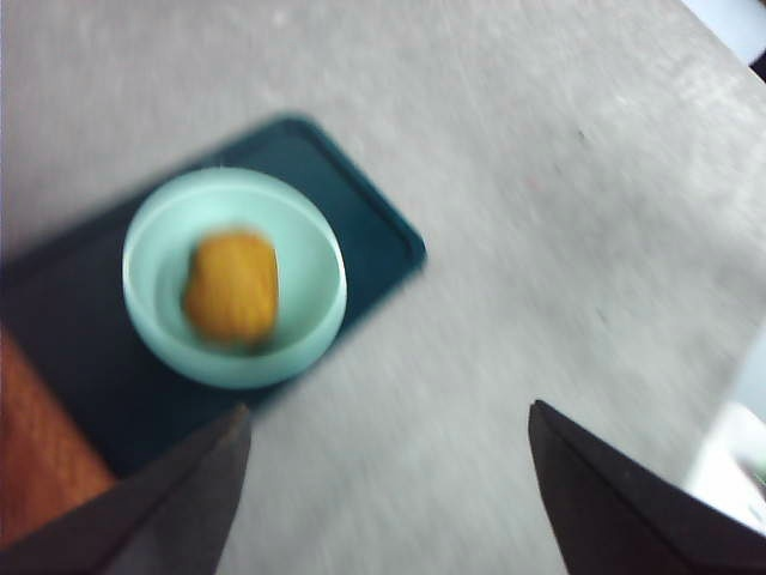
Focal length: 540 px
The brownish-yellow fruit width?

about 2.1 inches

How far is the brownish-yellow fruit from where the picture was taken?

about 12.4 inches

